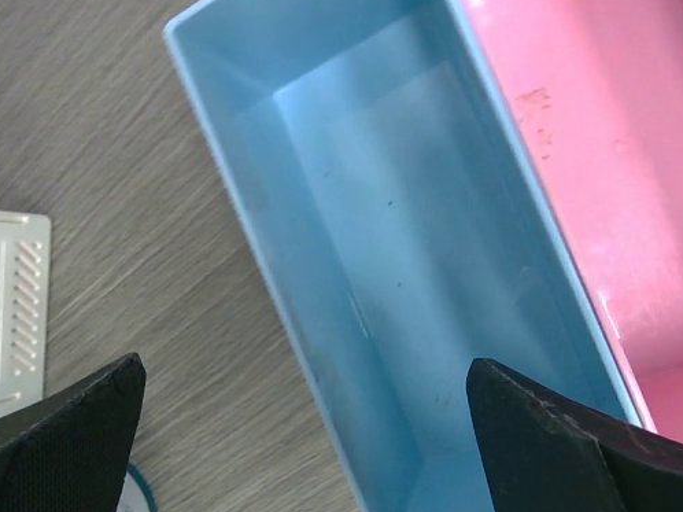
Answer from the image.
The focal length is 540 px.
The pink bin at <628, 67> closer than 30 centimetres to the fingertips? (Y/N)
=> Y.
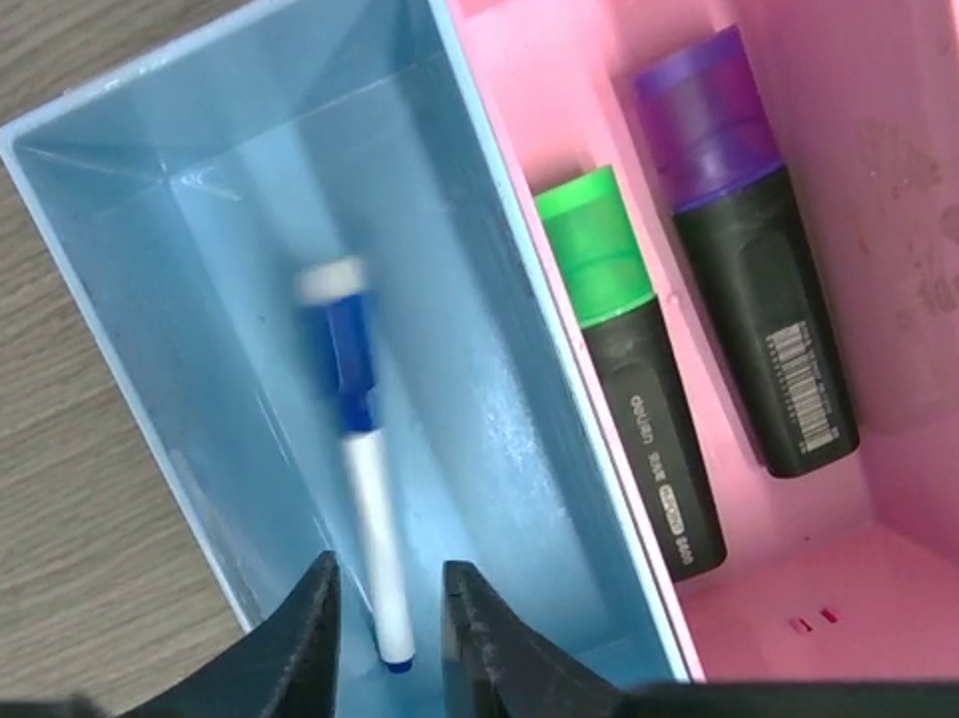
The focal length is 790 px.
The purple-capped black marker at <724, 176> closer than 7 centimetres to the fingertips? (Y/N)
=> N.
